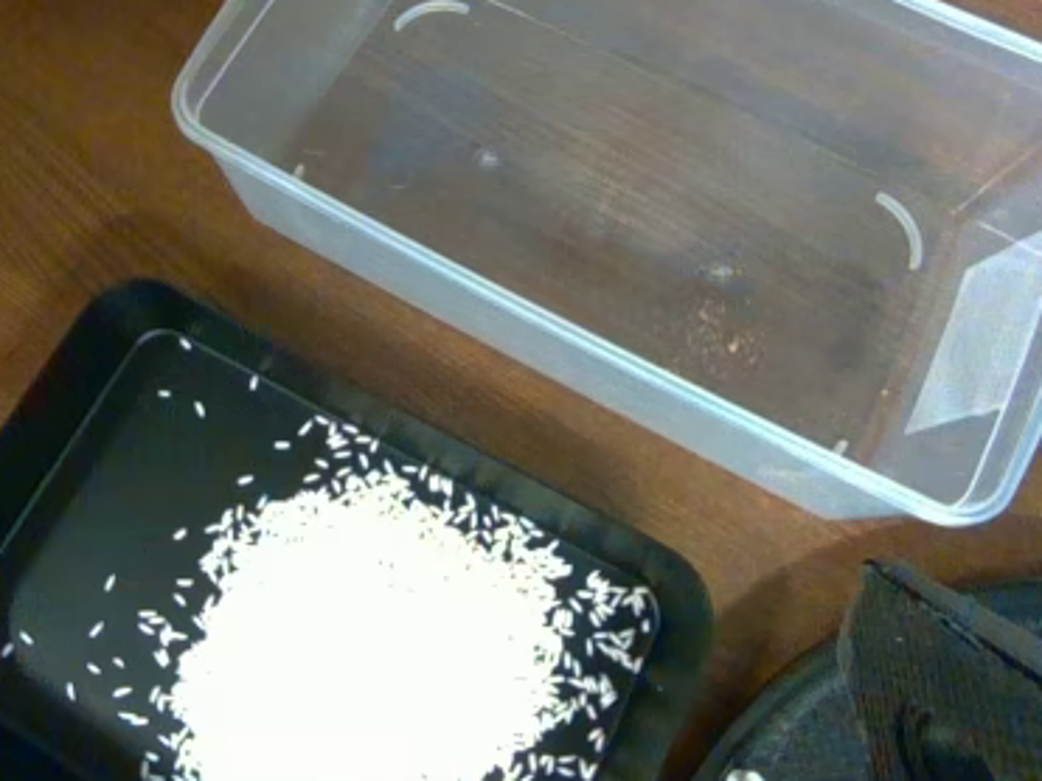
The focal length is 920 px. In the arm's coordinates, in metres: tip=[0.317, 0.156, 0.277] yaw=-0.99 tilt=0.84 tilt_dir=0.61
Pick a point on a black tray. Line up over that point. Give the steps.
Black tray: at (110, 470)
Spot straight below the gripper: (426, 648)
Gap right in the image: about -0.135 m
Gap up in the image: about 0.069 m
Image right, in the arm's axes = (cos(yaw), sin(yaw)) = (cos(-0.99), sin(-0.99)) = (0.549, -0.836)
Image up, in the arm's axes = (-sin(yaw), cos(yaw)) = (0.836, 0.549)
Move = gap right * image right + gap up * image up = -0.135 * (0.549, -0.836) + 0.069 * (0.836, 0.549) = (-0.016, 0.151) m
New position = tip + move = (0.317, 0.156) + (-0.016, 0.151) = (0.301, 0.307) m
Distance to move = sqrt((-0.016)^2 + 0.151^2) = 0.152 m
Lined up before moving (within 0.02 m)? 0.152 >= 0.02, so no
